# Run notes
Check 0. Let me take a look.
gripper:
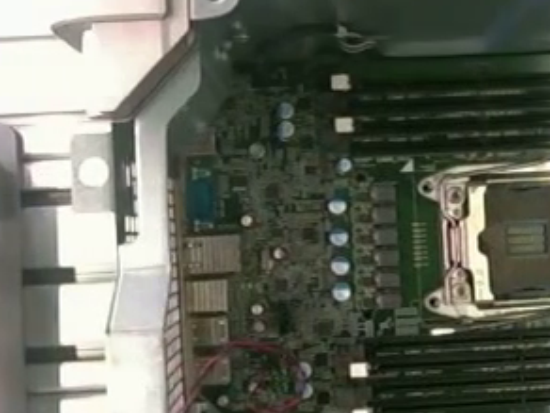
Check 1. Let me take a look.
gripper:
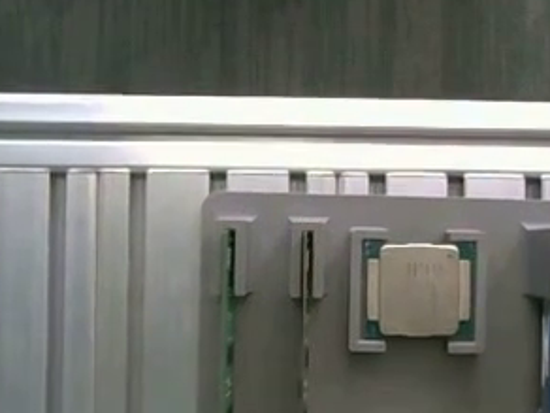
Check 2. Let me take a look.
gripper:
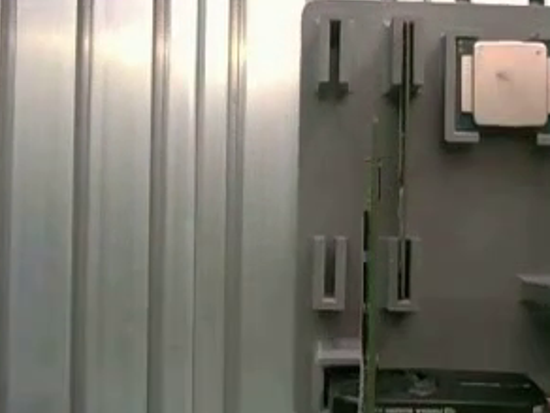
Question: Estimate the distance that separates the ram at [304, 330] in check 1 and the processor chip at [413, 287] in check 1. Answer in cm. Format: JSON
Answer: {"result_cm": 5.6}

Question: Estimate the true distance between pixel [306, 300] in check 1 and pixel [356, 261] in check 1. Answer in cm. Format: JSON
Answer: {"result_cm": 3.3}

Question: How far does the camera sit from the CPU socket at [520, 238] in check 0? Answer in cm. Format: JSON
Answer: {"result_cm": 35.4}

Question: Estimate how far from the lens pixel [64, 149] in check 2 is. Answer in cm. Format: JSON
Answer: {"result_cm": 39.3}

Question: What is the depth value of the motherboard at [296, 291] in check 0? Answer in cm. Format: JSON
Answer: {"result_cm": 36.1}

